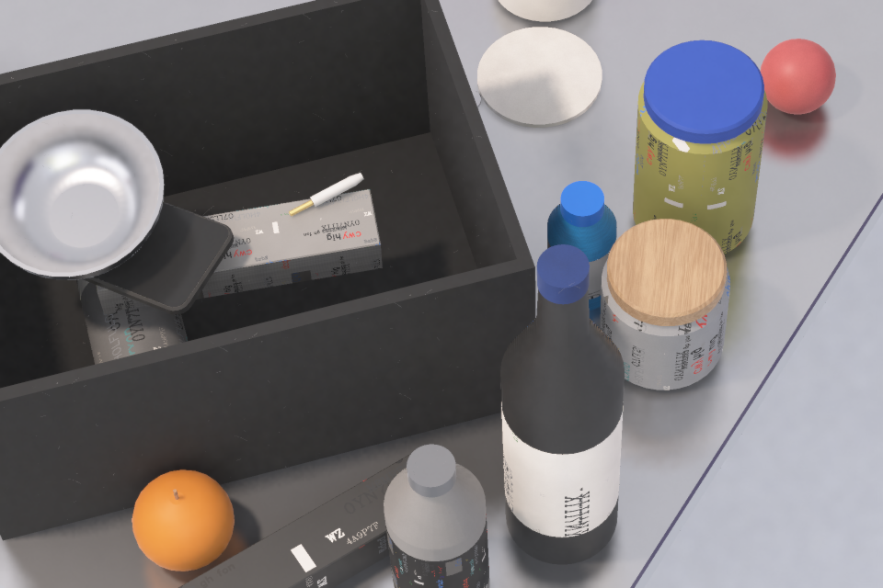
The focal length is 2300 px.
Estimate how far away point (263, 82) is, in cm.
164.1
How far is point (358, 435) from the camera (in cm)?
158.0
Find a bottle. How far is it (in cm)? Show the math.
Pixel: (437, 524)
Edges: (386, 519), (486, 514)
Apparent size = √((486 - 386)² + (519 - 514)²) = 100 px
Real size ≈ 6.3 cm
Depth = focal length × real size / apparent size = 2300 × 6.3 / 100 = 144.9 cm
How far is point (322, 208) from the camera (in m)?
1.581
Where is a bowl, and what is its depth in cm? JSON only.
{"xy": [77, 194], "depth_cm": 156.9}
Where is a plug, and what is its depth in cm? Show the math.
Pixel: (329, 193)
Edges: (290, 213), (361, 176)
Apparent size = √((361 - 290)² + (213 - 176)²) = 80 px
Real size ≈ 5.6 cm
Depth = focal length × real size / apparent size = 2300 × 5.6 / 80 = 161.0 cm
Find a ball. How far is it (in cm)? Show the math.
Pixel: (797, 76)
Edges: (791, 40), (806, 112)
Apparent size = √((806 - 791)² + (112 - 40)²) = 74 px
Real size ≈ 5.5 cm
Depth = focal length × real size / apparent size = 2300 × 5.5 / 74 = 170.9 cm
